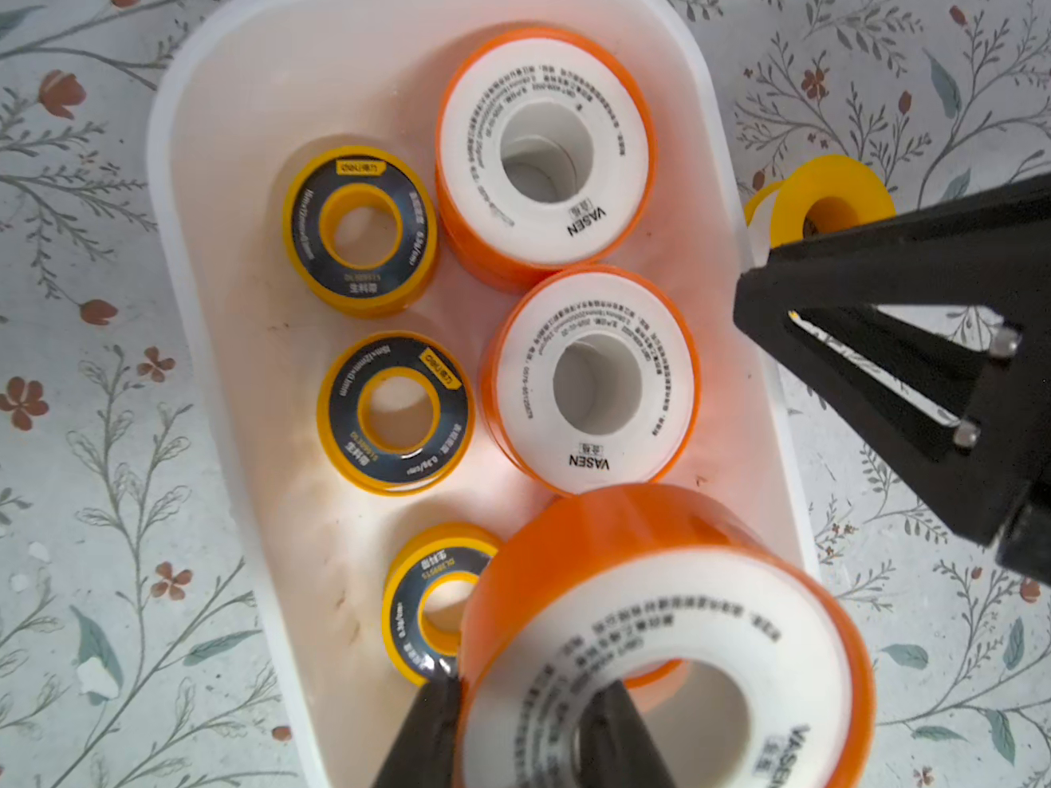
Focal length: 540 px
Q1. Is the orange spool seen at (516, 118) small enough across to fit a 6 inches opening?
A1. Yes.

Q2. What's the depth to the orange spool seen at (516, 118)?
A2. 7.0 inches.

